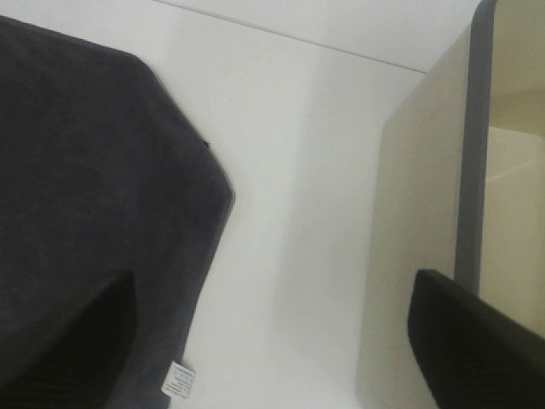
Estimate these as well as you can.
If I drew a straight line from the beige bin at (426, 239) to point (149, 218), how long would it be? ~23.4 cm
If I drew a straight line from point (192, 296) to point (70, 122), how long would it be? ~19.2 cm
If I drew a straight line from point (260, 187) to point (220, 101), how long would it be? ~9.2 cm
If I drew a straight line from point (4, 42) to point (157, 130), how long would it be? ~15.8 cm
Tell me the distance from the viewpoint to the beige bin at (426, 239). ~29.2 cm
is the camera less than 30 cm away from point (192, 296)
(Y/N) N
